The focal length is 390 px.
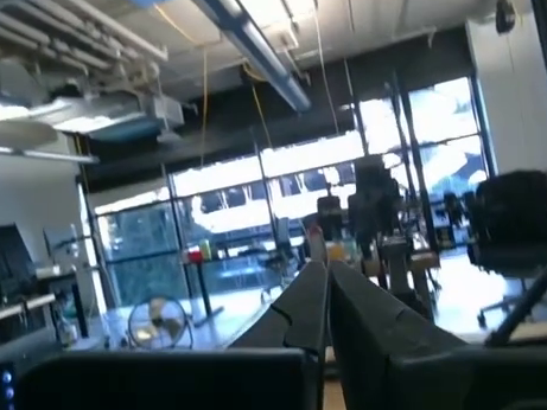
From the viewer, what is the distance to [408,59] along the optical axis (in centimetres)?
426.3

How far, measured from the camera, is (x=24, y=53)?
142.65 inches

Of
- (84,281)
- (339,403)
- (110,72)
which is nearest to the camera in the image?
(339,403)

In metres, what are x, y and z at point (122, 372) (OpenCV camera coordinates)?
(-0.014, 0.015, 0.035)

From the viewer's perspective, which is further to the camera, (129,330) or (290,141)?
(290,141)

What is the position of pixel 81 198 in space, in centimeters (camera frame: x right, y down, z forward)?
(-252.2, -8.5, 516.6)

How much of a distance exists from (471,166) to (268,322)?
4370 millimetres

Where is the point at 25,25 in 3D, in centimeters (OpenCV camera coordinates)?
(-208.9, -151.8, 334.3)

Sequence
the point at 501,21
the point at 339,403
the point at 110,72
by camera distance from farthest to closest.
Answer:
the point at 110,72 > the point at 501,21 > the point at 339,403

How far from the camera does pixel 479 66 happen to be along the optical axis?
3.813m

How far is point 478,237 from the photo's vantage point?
261.0 cm

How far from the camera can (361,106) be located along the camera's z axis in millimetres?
4375

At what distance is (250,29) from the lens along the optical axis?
3.371 meters

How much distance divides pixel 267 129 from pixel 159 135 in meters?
1.455

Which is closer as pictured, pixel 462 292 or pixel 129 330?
pixel 462 292

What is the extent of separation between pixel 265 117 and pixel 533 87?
285.3cm

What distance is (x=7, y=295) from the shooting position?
3524mm

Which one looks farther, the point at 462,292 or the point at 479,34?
the point at 479,34

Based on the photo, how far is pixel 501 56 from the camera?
12.257 feet

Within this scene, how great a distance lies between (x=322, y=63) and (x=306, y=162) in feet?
3.939

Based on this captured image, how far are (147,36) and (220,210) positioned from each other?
2.033 metres

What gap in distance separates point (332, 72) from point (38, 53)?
300.1cm

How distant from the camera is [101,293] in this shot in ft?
15.988
